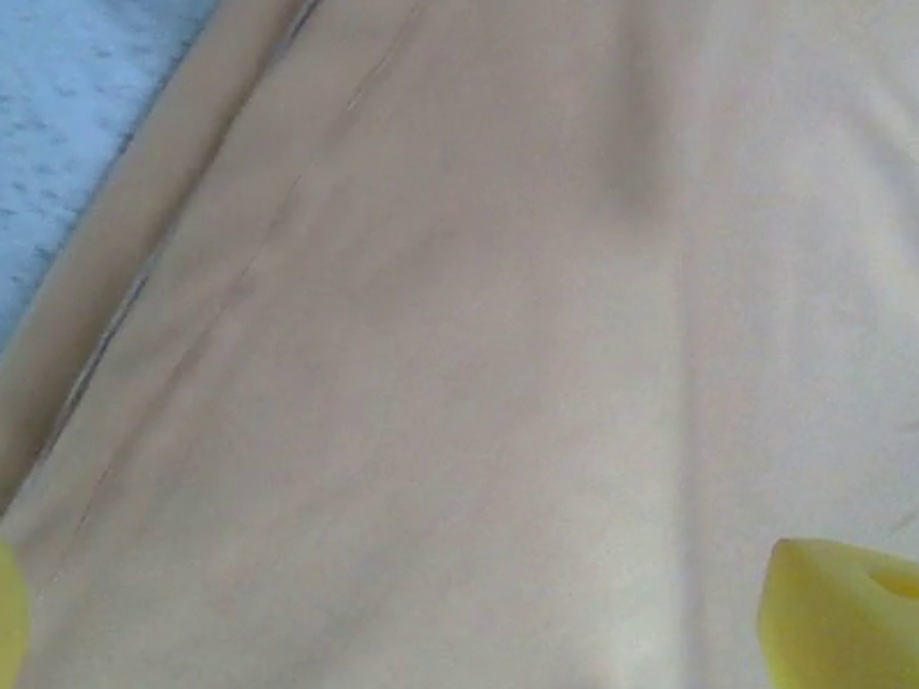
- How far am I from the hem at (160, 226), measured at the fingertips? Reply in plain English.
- approx 2.2 in
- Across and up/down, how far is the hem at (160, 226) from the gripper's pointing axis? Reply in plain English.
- Move the gripper 1.2 in to the left and 0.9 in up.
